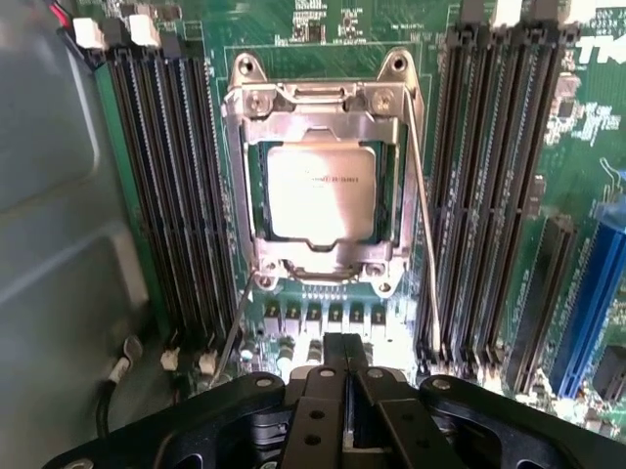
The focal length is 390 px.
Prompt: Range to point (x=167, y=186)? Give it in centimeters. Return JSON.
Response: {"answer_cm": 16.7}

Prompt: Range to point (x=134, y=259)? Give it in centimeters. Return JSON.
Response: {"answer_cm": 19.0}

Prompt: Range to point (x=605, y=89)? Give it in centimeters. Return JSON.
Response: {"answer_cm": 13.3}

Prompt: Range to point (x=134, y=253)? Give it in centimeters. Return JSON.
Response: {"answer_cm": 18.9}

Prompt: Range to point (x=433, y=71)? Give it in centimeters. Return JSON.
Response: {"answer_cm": 13.7}

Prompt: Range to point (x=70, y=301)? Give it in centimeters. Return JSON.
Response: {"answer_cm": 15.1}

